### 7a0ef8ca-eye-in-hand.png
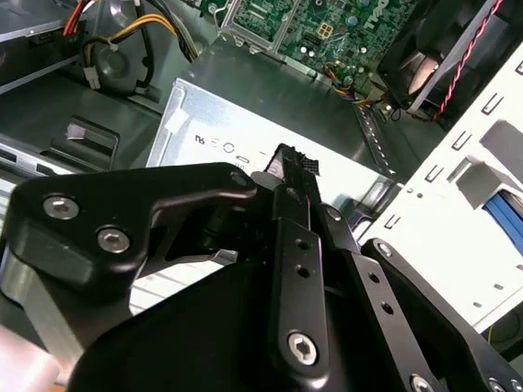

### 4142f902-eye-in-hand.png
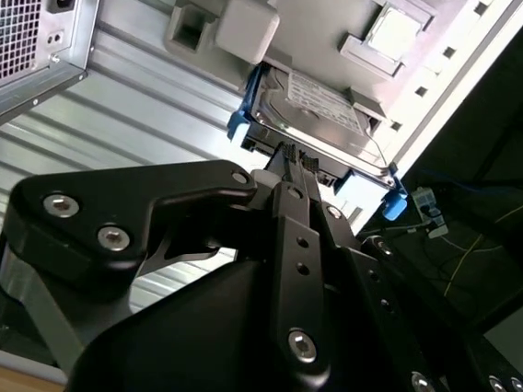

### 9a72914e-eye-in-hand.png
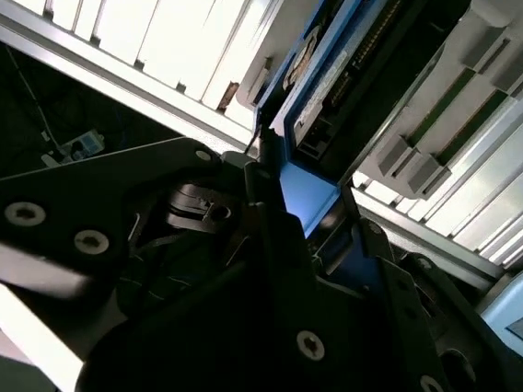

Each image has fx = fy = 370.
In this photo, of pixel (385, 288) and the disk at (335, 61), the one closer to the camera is pixel (385, 288).
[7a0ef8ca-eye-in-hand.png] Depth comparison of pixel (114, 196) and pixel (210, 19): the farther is pixel (210, 19).
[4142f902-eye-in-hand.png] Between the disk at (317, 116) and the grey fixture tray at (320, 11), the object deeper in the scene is the grey fixture tray.
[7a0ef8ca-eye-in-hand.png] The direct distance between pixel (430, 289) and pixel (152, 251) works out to 8.0 cm.
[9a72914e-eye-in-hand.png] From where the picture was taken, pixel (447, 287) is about 11.0 cm away.
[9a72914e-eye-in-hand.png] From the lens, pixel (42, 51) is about 31.5 cm away.
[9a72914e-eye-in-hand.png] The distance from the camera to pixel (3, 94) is 119.5 cm.
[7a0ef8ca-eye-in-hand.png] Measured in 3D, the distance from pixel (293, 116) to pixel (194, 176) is 13.8 cm.
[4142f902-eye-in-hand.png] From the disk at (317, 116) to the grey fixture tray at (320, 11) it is 11.8 cm.
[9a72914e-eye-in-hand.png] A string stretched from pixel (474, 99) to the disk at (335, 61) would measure 23.8 cm.
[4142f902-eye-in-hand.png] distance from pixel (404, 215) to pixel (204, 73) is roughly 121.4 cm
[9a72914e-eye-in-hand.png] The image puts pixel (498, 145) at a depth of 33.4 cm.
